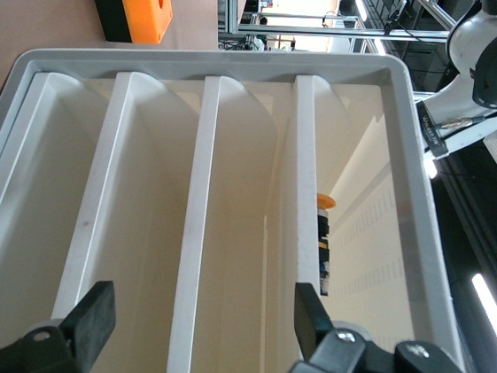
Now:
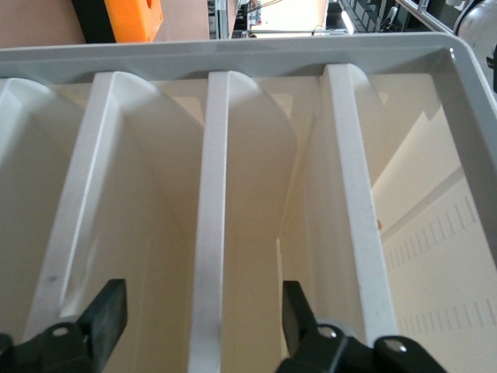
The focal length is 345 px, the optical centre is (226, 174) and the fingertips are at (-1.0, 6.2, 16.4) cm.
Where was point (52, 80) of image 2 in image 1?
[82, 75]
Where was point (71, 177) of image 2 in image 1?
[98, 153]
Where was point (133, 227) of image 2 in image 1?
[140, 196]
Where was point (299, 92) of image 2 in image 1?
[278, 94]
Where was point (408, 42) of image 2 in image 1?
[361, 61]
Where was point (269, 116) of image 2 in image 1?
[253, 112]
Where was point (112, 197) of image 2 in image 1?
[126, 170]
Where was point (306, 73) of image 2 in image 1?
[282, 80]
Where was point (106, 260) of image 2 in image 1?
[120, 224]
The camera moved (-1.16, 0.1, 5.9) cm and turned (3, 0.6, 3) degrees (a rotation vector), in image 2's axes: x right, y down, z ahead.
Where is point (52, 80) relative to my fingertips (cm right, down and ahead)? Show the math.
Match in image 1: (82, 75)
Lens distortion: small
With the camera's turn undone = (82, 75) rotated by (-3, -0.6, -3) degrees = (75, 102)
Disparity in x = 75 - 52 = 23 px
Pixels from centre = 75 - 226 = -151 px
Depth = (focal length × move right - pixels from centre × move ahead) / disparity = (345 × (-1.16) - (-151) × 5.9) / 23 = (-400.2 - (-890.9)) / 23 = 490.7 / 23 = 21.3 cm
Right of the camera = (x - centre x) × depth / focal length = (52 - 226) × 21.3 / 345 = -10.7 cm
Down from the camera = (y - centre y) × depth / focal length = (80 - 174) × 21.3 / 345 = -5.8 cm
Offset = (right, down, depth) - fingertips = (-10.7, -5.8, 21.3) - (-1.0, 6.2, 16.4) = (-9.7, -12.0, 4.9) cm
Would closing now pinch that exact spot? no
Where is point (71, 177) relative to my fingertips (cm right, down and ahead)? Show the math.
Match in image 1: (98, 153)
Lens distortion: small
With the camera's turn undone = (98, 153) rotated by (-3, -0.6, -3) degrees = (94, 178)
Disparity in x = 94 - 71 = 23 px
Pixels from centre = 94 - 226 = -132 px
Depth = (focal length × move right - pixels from centre × move ahead) / disparity = (345 × (-1.16) - (-132) × 5.9) / 23 = (-400.2 - (-778.8)) / 23 = 378.6 / 23 = 16.5 cm
Right of the camera = (x - centre x) × depth / focal length = (71 - 226) × 16.5 / 345 = -7.4 cm
Down from the camera = (y - centre y) × depth / focal length = (177 - 174) × 16.5 / 345 = 0.1 cm
Offset = (right, down, depth) - fingertips = (-7.4, 0.1, 16.5) - (-1.0, 6.2, 16.4) = (-6.4, -6.1, 0.1) cm
Would closing now pinch that exact spot? no
